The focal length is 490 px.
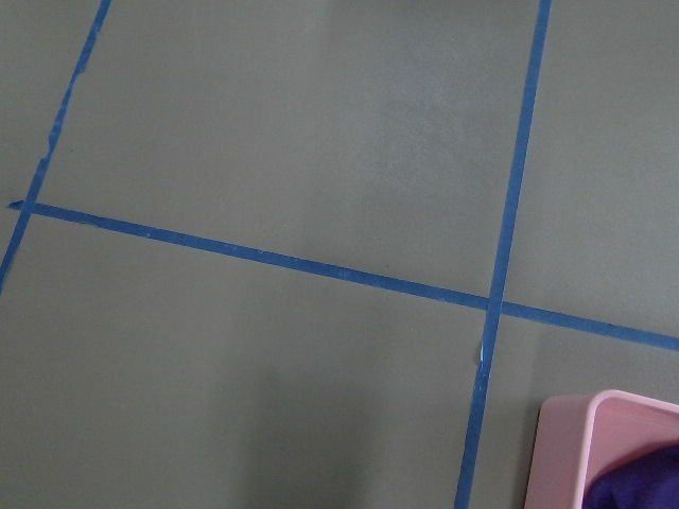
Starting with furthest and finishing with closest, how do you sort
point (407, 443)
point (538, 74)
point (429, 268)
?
1. point (538, 74)
2. point (429, 268)
3. point (407, 443)

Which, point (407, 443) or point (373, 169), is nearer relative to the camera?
point (407, 443)

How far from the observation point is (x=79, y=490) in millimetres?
367

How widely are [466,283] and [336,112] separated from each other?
0.181m

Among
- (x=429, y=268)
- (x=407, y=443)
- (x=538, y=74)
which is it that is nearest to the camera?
(x=407, y=443)

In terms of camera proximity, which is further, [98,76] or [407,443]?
[98,76]

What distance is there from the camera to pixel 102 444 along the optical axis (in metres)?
0.374

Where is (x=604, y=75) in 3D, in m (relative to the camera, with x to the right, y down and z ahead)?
(0.224, -0.151, 0.417)

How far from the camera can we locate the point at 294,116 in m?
0.425

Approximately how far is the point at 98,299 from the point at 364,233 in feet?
0.734

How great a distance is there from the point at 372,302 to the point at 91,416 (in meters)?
0.235

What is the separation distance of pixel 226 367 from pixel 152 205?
151 millimetres

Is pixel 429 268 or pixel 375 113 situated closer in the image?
pixel 429 268

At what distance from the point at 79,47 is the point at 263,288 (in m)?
0.290

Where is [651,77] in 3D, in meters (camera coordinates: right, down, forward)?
(0.264, -0.149, 0.414)

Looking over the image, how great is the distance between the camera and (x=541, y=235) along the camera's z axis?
0.391 m

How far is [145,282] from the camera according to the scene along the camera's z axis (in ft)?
1.316

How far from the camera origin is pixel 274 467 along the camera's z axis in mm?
366

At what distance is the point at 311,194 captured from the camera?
0.409 m

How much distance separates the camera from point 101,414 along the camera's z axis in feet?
1.245

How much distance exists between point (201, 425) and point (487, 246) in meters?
0.263

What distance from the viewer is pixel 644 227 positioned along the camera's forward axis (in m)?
0.388

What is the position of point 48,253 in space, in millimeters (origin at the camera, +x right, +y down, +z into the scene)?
(-245, 1, 411)
